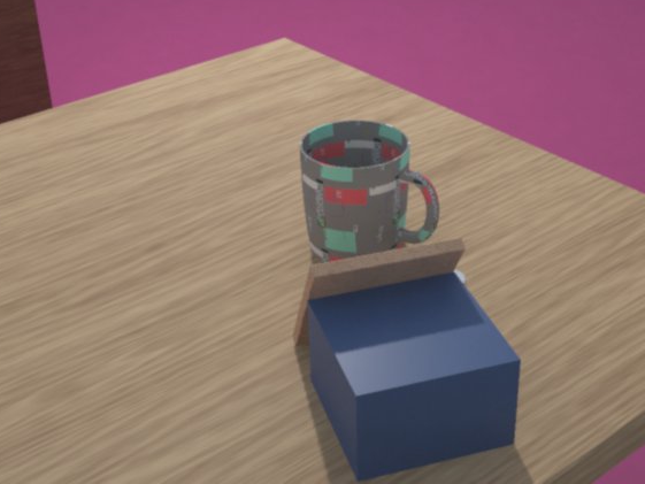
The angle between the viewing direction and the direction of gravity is 59°.
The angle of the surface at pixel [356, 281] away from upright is 31°.
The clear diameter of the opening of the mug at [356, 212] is 0.080 m.
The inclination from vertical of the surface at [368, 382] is 90°.
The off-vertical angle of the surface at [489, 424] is 0°.
